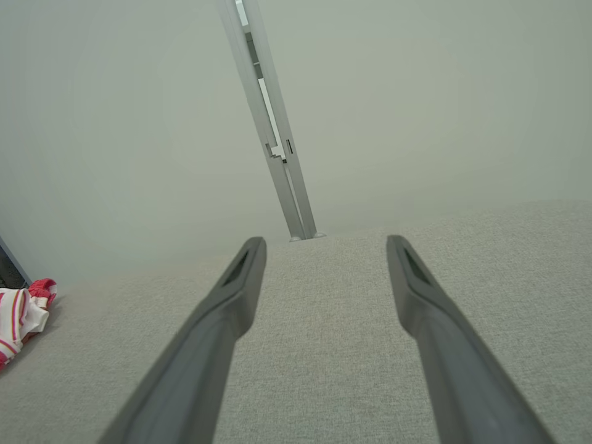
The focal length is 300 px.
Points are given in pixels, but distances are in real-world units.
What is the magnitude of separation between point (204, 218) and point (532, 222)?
75.8 centimetres

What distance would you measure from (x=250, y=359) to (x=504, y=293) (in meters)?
0.258

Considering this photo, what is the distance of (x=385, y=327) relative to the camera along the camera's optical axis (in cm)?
28.9

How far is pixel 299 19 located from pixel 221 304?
2.343 feet

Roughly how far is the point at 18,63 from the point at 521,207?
1.172 m

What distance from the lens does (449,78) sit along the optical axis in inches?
24.67

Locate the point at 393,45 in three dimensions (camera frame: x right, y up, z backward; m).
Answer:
(0.205, 0.370, -0.622)

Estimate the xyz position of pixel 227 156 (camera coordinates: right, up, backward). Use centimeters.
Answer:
(-17.4, 16.8, -79.1)

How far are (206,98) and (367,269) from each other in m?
0.588

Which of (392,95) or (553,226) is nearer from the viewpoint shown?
(553,226)

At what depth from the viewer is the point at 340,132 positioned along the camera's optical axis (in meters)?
0.713

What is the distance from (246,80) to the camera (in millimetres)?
707

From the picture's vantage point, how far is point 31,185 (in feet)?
3.063

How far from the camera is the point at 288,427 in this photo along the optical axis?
9.11 inches

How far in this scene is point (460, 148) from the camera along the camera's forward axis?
681 mm

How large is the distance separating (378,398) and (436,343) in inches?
7.62

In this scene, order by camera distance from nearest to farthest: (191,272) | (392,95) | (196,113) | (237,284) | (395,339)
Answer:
(237,284), (395,339), (191,272), (392,95), (196,113)

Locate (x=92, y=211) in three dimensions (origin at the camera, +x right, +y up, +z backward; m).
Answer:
(-0.602, 0.032, -0.934)

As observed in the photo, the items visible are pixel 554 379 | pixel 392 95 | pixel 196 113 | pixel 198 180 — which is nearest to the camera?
pixel 554 379

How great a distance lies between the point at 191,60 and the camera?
0.711 metres

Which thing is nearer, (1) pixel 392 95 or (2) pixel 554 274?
(2) pixel 554 274

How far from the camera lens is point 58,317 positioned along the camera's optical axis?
1.626 ft

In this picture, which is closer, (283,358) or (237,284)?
(237,284)
